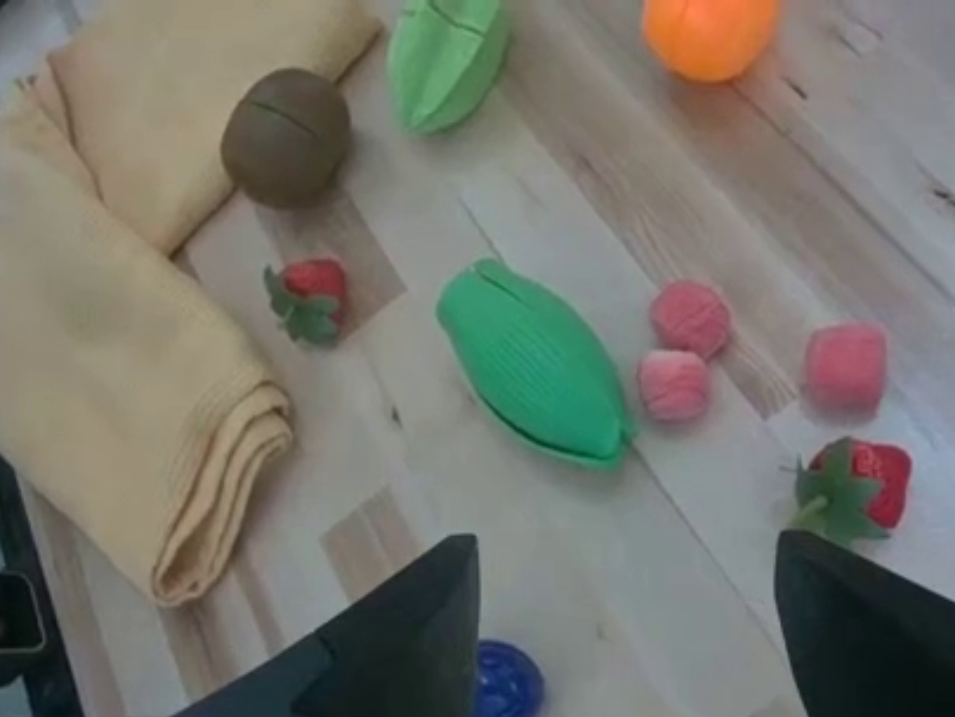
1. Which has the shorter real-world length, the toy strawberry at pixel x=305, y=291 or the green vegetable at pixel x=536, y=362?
toy strawberry
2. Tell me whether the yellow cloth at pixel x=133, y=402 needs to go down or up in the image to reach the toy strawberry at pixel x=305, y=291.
up
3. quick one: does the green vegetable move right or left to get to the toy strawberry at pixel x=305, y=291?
left
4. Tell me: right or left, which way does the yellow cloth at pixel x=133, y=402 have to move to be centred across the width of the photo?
right
